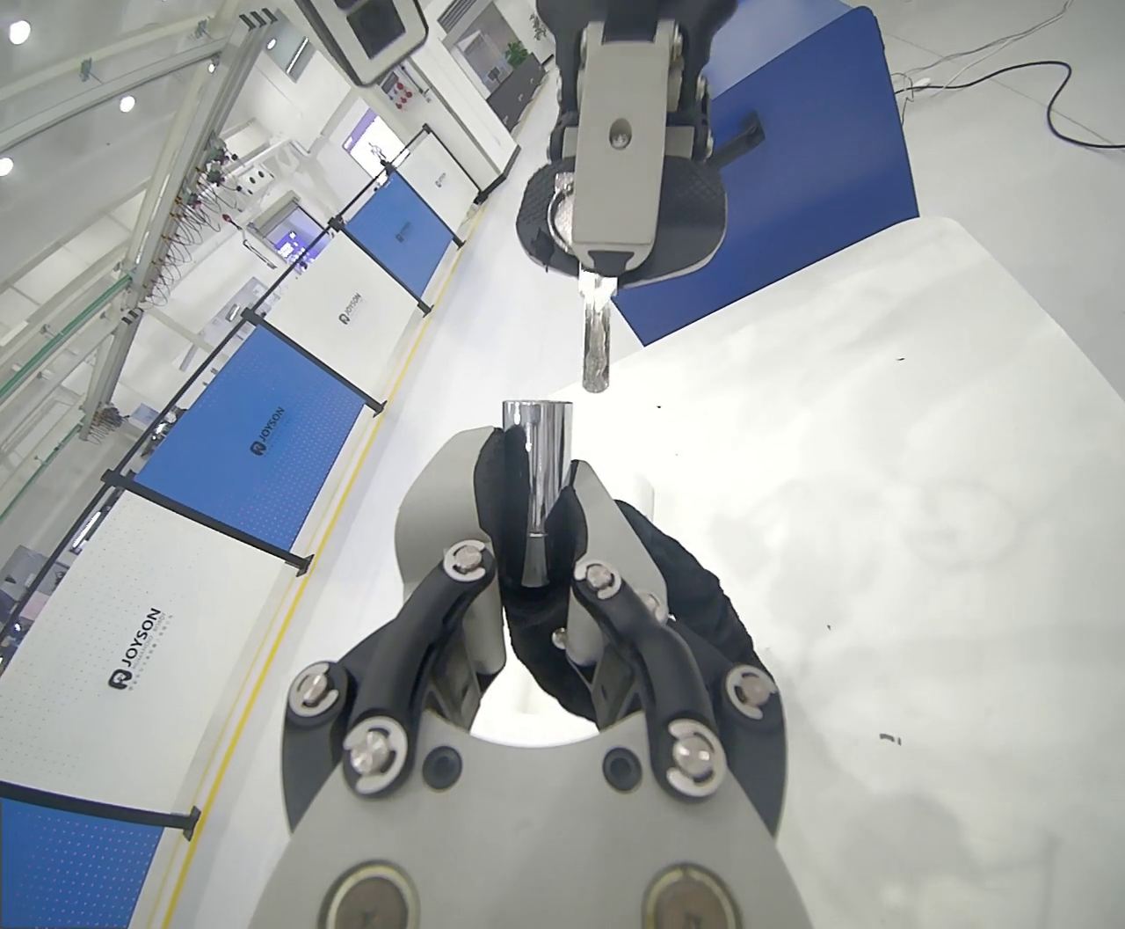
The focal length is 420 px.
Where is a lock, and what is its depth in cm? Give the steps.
Pixel: (537, 429)
Edges: (537, 400), (537, 581)
Apparent span = 581 - 400 = 181 px
Real span ≈ 4.8 cm
Depth = focal length * real span / apparent span = 420 * 4.8 / 181 = 11.1 cm
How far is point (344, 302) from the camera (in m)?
3.66
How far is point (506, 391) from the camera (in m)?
2.25
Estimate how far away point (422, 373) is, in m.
3.45
